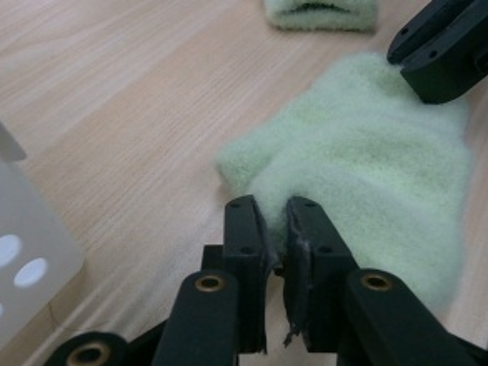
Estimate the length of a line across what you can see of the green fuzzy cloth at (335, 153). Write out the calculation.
Physical size ≈ 7.3 cm
Opposite edges: (263, 124), (462, 205)
Apparent size = √((462 - 263)² + (205 - 124)²) = 215 px
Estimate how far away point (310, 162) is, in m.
0.11
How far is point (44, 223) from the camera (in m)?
0.09
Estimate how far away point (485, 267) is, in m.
0.12
